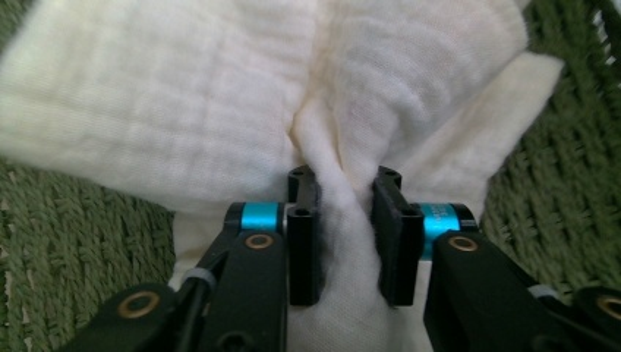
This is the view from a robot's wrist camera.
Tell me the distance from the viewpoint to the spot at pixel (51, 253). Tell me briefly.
About 130 mm.
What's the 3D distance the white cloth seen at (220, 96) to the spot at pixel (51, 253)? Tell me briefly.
approx 98 mm
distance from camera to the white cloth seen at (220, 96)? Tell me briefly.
The camera is 108 mm from the white cloth seen at (220, 96).
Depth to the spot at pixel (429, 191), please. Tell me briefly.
I'd say 103 mm.
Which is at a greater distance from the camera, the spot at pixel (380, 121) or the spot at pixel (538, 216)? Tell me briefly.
The spot at pixel (538, 216) is more distant.
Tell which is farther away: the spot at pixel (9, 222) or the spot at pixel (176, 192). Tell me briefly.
That's the spot at pixel (9, 222).
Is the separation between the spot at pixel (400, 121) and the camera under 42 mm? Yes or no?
No.
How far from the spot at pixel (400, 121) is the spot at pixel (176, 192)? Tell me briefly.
That's roughly 75 mm.
